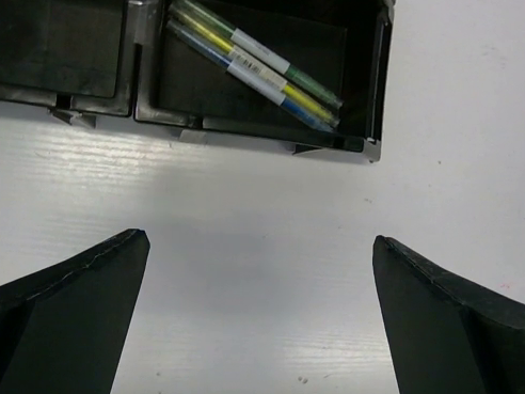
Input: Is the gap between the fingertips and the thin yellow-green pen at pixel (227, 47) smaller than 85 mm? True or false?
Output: false
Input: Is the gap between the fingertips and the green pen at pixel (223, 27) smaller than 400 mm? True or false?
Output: true
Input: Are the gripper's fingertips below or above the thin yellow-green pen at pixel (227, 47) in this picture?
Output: below
